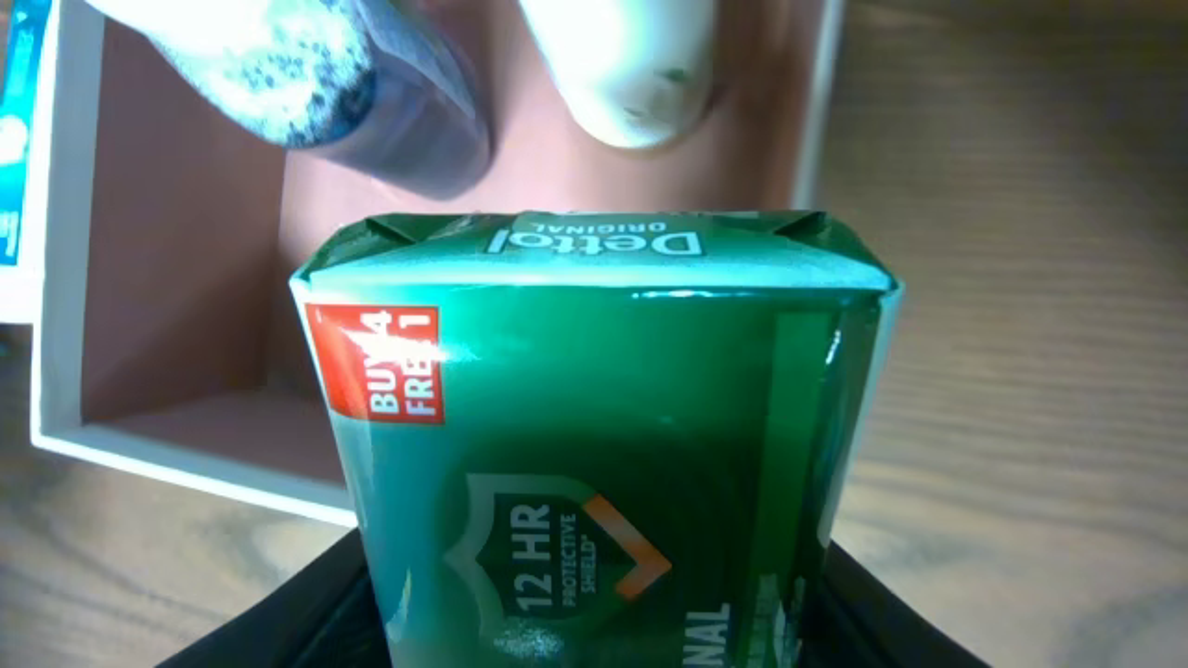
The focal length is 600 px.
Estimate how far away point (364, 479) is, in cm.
6.0
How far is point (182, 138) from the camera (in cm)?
19.2
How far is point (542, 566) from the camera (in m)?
0.062
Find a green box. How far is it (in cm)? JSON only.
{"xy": [596, 372], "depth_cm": 5.4}
